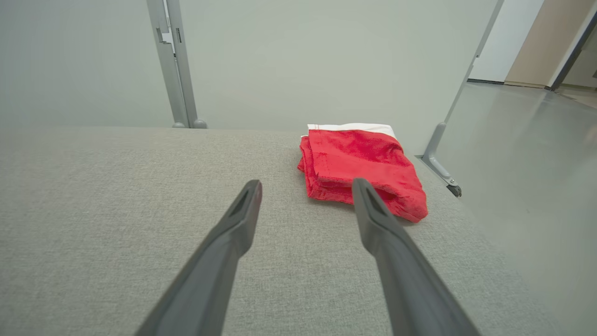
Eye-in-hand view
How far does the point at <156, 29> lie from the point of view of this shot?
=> The camera is 22.4 inches from the point at <156, 29>.
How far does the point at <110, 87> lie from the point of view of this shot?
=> The camera is 24.6 inches from the point at <110, 87>.
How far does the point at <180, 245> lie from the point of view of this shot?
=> The camera is 8.7 inches from the point at <180, 245>.
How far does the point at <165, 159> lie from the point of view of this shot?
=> The camera is 12.9 inches from the point at <165, 159>.
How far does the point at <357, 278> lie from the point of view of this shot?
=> The camera is 8.4 inches from the point at <357, 278>.
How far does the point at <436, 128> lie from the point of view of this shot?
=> The camera is 35.5 inches from the point at <436, 128>.
